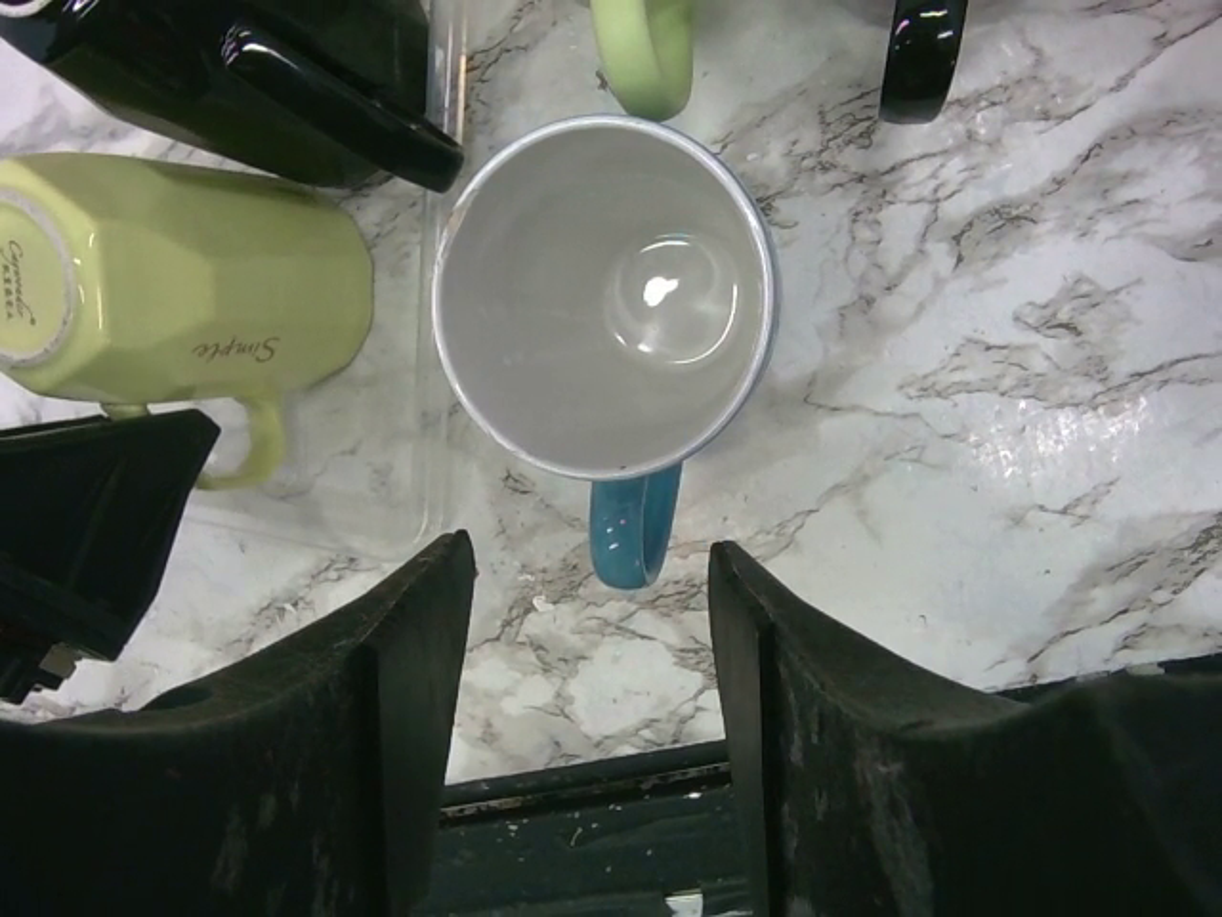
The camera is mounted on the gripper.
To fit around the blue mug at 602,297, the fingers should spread 8 cm.
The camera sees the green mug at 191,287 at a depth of 22 cm.
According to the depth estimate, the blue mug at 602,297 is 27 cm from the camera.
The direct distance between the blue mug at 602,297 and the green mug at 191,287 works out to 13 cm.
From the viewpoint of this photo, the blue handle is 20 cm away.
